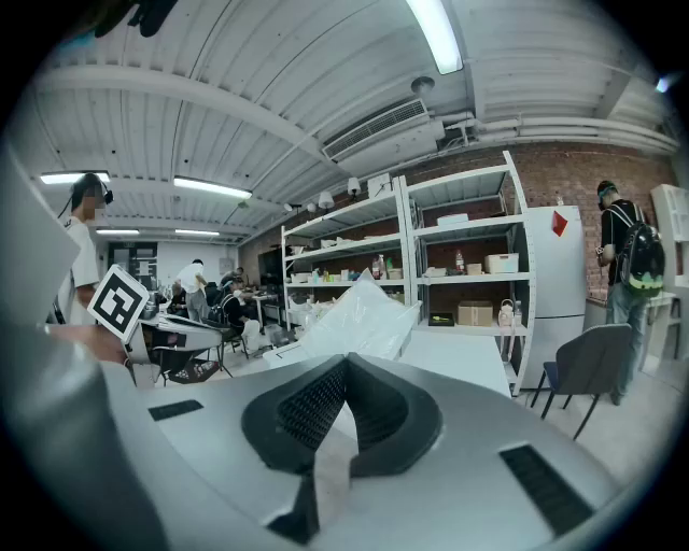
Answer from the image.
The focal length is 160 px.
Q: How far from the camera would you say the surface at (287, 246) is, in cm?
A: 262
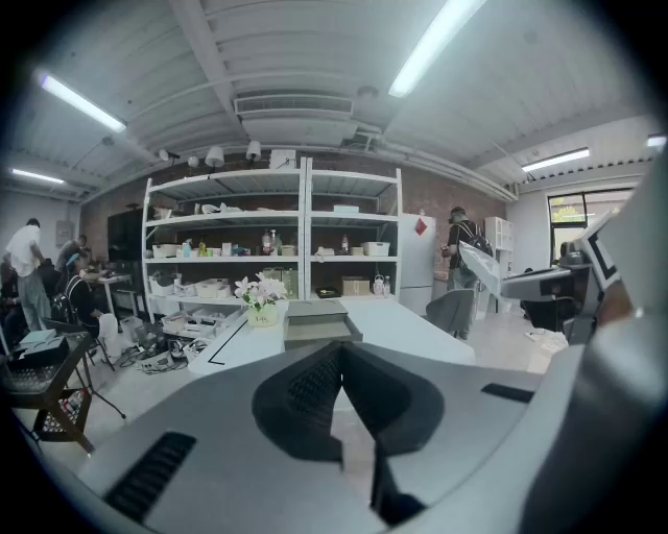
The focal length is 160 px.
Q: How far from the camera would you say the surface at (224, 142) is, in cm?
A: 162
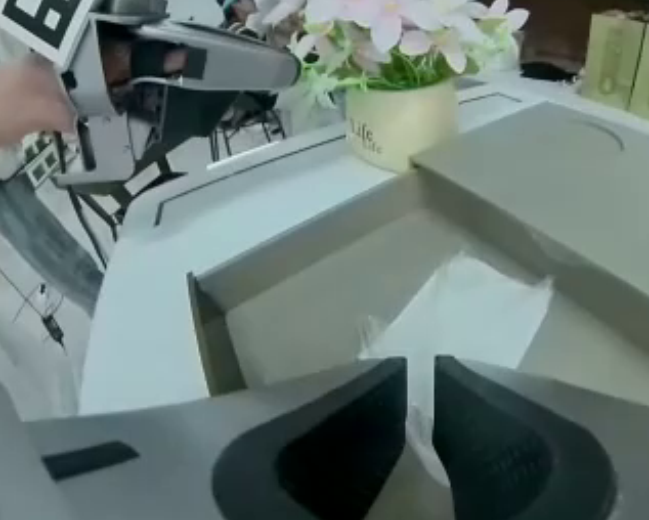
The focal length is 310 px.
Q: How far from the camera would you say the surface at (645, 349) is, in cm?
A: 10
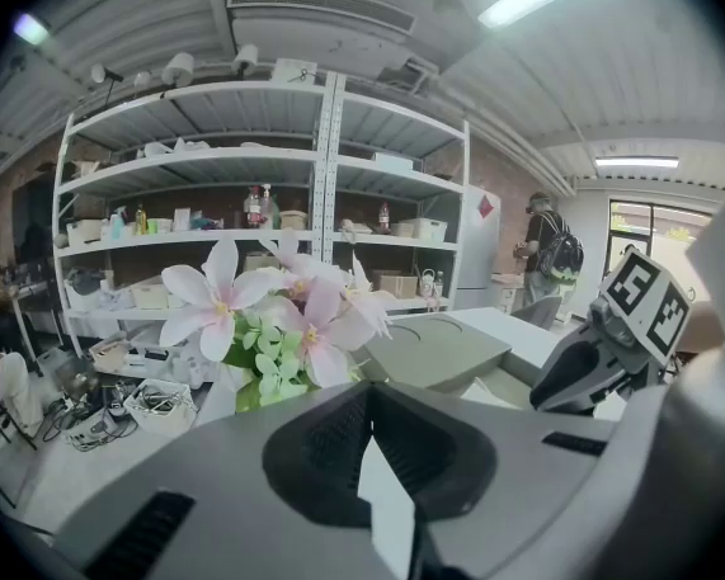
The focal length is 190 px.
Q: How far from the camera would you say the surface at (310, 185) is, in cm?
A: 134
